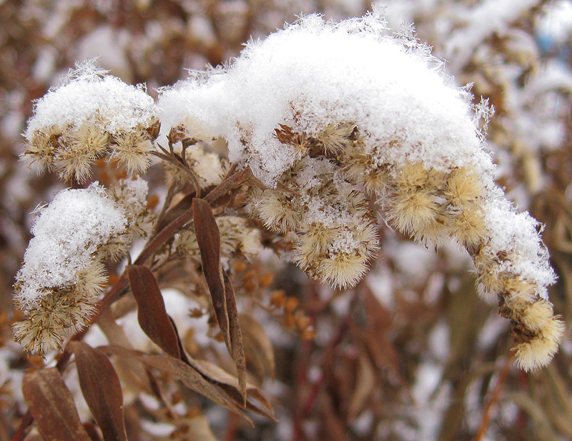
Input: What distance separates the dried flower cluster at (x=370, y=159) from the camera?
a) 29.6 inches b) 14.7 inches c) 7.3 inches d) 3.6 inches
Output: d
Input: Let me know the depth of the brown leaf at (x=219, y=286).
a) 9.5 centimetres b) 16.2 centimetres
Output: a
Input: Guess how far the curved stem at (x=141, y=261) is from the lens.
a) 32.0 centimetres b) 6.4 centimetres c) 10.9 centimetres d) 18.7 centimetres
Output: c
